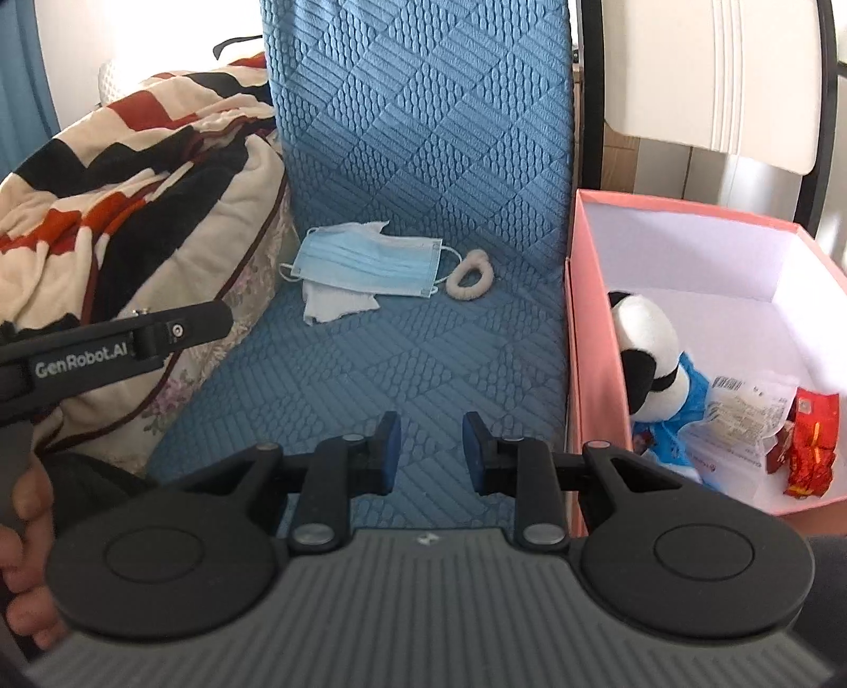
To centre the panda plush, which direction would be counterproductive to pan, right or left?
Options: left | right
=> left
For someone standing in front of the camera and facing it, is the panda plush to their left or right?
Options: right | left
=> left
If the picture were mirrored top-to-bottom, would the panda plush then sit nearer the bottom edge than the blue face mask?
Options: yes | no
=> no
